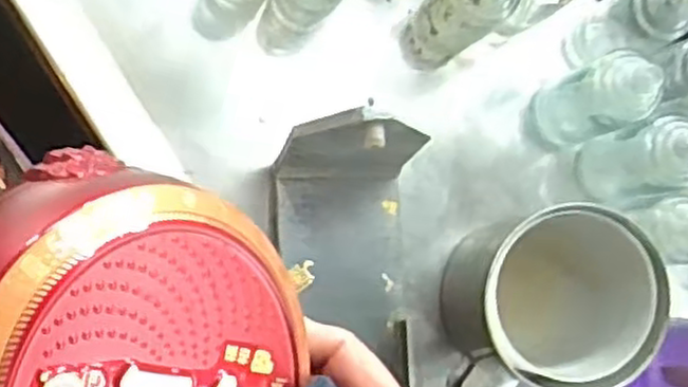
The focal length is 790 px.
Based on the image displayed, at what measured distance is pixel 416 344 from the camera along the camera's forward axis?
2.059 ft

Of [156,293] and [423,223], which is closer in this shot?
[156,293]

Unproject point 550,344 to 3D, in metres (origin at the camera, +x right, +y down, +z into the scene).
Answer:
(0.159, 0.121, 0.663)

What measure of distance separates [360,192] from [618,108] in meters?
0.197

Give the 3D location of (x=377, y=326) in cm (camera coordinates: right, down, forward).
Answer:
(2.5, 10.5, 63.2)

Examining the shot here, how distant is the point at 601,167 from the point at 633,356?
0.166 meters

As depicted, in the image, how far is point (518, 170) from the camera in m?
0.701

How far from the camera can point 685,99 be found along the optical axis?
26.39 inches

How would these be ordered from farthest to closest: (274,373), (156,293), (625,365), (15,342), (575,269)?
1. (575,269)
2. (625,365)
3. (274,373)
4. (156,293)
5. (15,342)

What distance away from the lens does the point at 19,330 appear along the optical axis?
0.175 metres

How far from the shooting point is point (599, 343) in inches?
25.23

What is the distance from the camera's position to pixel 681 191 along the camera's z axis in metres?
0.660

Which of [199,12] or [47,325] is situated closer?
[47,325]

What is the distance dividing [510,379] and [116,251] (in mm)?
448

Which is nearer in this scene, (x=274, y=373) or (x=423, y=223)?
(x=274, y=373)

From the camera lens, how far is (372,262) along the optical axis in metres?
0.646

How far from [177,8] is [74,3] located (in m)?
0.092

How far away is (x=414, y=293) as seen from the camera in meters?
0.672

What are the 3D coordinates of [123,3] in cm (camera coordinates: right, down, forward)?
(-18.7, -16.0, 66.2)

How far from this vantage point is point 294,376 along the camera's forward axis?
0.254 meters

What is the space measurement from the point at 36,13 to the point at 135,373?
1.645ft

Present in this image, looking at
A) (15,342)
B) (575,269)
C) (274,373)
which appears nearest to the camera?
(15,342)

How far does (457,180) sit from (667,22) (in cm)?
18.7
